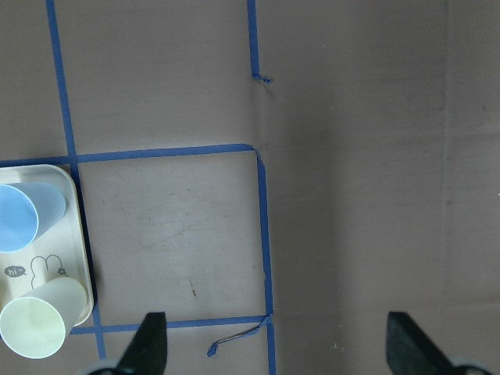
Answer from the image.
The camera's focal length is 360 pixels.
Prompt: The off-white plastic cup seen at (39, 319), left of the hand or right of it? Reply in plain English.
Response: left

Prompt: Robot self-check: advance 47 centimetres in gripper direction; still short of the off-white plastic cup seen at (39, 319)? Answer yes or no.
Response: no

